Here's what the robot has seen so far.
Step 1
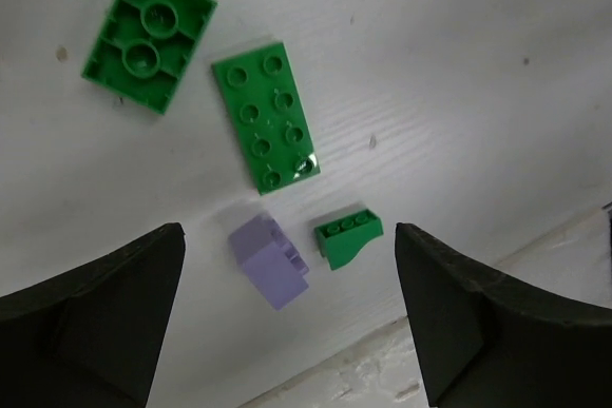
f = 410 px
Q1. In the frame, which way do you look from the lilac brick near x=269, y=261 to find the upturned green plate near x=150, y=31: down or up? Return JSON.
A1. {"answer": "up"}

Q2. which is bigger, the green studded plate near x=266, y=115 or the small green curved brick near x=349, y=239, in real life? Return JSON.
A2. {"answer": "green studded plate"}

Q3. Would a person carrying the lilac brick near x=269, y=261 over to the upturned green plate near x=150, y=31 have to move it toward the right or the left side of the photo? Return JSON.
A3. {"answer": "left"}

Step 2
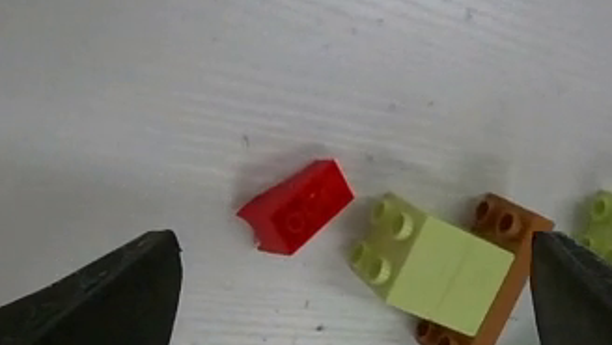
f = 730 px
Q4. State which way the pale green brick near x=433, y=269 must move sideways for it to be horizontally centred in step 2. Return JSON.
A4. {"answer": "left"}

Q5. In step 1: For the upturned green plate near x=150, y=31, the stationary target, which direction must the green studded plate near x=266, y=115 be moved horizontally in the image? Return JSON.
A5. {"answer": "left"}

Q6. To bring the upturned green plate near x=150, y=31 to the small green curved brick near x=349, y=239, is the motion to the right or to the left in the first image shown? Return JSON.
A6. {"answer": "right"}

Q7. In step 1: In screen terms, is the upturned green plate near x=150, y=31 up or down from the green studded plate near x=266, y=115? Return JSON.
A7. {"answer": "up"}

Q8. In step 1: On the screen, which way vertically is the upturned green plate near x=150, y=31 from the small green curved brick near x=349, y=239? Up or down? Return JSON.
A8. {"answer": "up"}

